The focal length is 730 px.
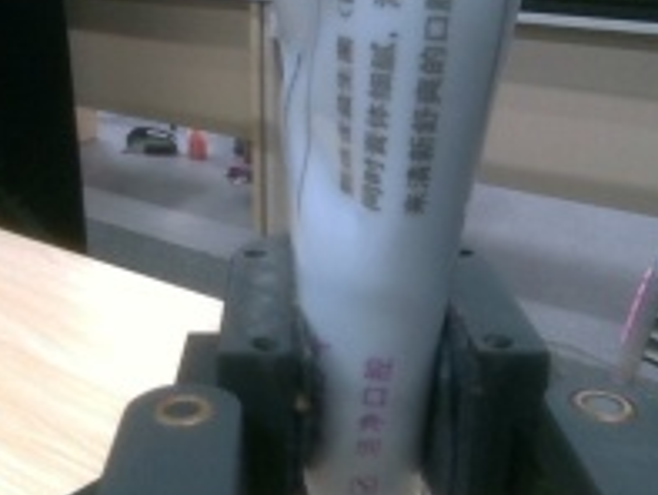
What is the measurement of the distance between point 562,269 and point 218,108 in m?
1.00

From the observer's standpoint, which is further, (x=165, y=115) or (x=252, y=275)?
(x=165, y=115)

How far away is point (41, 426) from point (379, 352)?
364mm

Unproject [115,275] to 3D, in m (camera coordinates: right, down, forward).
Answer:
(-0.165, 0.022, 0.551)

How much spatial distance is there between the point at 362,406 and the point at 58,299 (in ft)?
1.58

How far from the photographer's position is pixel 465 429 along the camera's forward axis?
0.08 meters

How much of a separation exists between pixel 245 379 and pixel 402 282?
0.02 metres

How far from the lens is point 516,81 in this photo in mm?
1500

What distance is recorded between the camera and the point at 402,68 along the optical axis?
0.06 meters

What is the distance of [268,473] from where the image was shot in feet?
0.25

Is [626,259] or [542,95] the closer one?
[542,95]

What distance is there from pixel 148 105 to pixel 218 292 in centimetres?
58.9

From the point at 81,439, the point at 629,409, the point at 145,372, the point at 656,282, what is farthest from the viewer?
the point at 145,372

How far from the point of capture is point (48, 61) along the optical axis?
52.59 inches

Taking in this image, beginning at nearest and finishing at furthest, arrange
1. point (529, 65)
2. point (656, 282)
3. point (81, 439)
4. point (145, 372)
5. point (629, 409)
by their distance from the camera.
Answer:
point (629, 409), point (656, 282), point (81, 439), point (145, 372), point (529, 65)

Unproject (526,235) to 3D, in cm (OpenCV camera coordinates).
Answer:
(57.0, -3.4, 215.2)

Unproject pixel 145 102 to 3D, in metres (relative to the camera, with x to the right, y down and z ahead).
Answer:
(-0.515, -0.406, 2.001)

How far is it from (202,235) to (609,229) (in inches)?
47.56

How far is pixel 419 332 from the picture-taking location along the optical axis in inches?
3.09

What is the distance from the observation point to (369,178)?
69mm

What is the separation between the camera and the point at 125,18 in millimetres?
1921

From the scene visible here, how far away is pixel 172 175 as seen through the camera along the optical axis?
8.442 feet

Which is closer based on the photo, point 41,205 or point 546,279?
point 41,205
